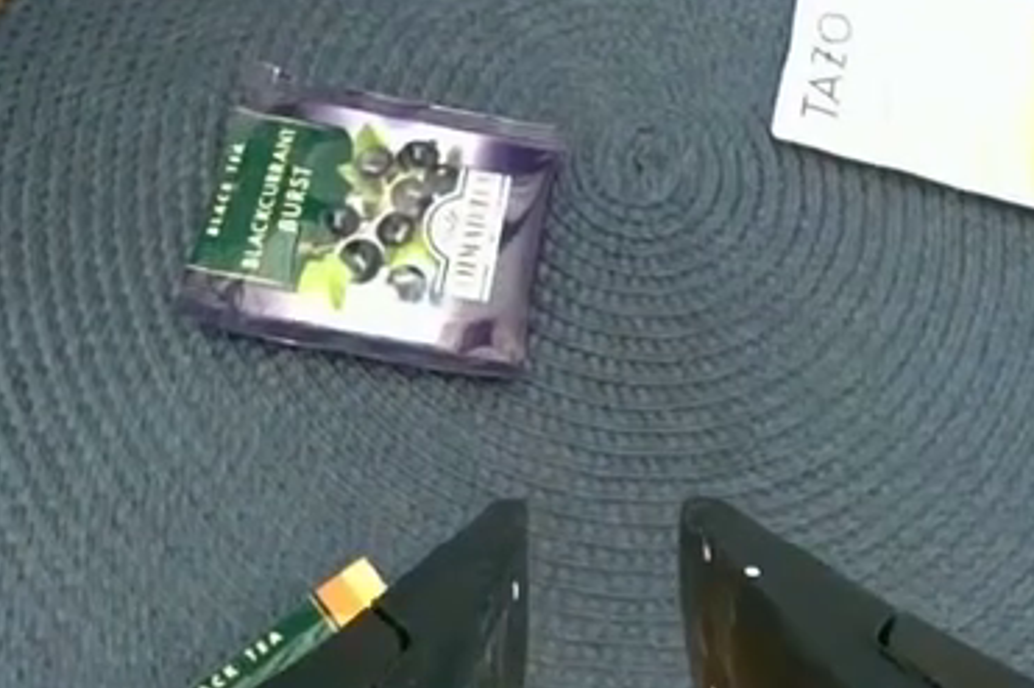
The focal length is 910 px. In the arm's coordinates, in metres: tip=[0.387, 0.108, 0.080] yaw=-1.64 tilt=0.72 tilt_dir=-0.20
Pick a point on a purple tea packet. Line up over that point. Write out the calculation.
Purple tea packet: pixel (369, 227)
Where the gripper would land: (534, 620)
Error right in the image ≈ -0.038 m
Error up in the image ≈ 0.088 m
Image right, in the arm's axes = (cos(yaw), sin(yaw)) = (cos(-1.64), sin(-1.64)) = (-0.069, -0.998)
Image up, in the arm's axes = (-sin(yaw), cos(yaw)) = (0.998, -0.069)
Move = error right * image right + error up * image up = -0.038 * (-0.069, -0.998) + 0.088 * (0.998, -0.069) = (0.090, 0.032) m
New position = tip + move = (0.387, 0.108) + (0.090, 0.032) = (0.477, 0.140) m
Distance to move = sqrt(0.090^2 + 0.032^2) = 0.096 m
Already lined up (within 0.02 m)? 0.096 >= 0.02, so no
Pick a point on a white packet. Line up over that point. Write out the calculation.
White packet: pixel (937, 79)
Where the gripper would land: (534, 620)
Error right in the image ≈ 0.107 m
Error up in the image ≈ 0.138 m
Image right, in the arm's axes = (cos(yaw), sin(yaw)) = (cos(-1.64), sin(-1.64)) = (-0.069, -0.998)
Image up, in the arm's axes = (-sin(yaw), cos(yaw)) = (0.998, -0.069)
Move = error right * image right + error up * image up = 0.107 * (-0.069, -0.998) + 0.138 * (0.998, -0.069) = (0.130, -0.116) m
New position = tip + move = (0.387, 0.108) + (0.130, -0.116) = (0.517, -0.008) m
Distance to move = sqrt(0.130^2 + (-0.116)^2) = 0.174 m
Already lined up (within 0.02 m)? 0.174 >= 0.02, so no
